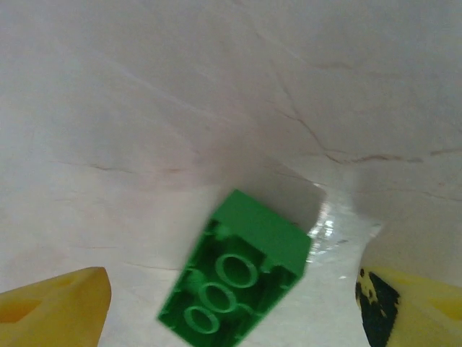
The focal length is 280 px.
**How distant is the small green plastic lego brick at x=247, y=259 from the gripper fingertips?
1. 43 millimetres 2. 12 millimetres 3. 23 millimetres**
2

